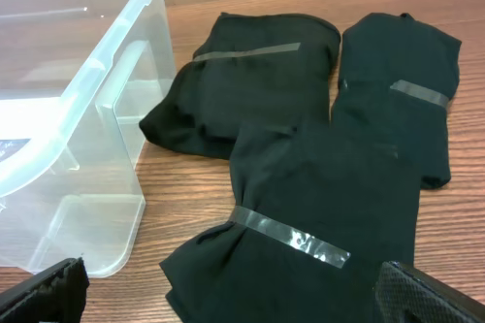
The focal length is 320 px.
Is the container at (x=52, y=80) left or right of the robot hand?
The answer is left.
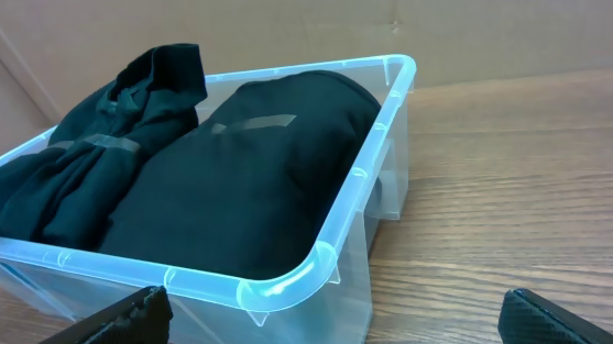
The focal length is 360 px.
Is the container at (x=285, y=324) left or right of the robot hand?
The answer is left.
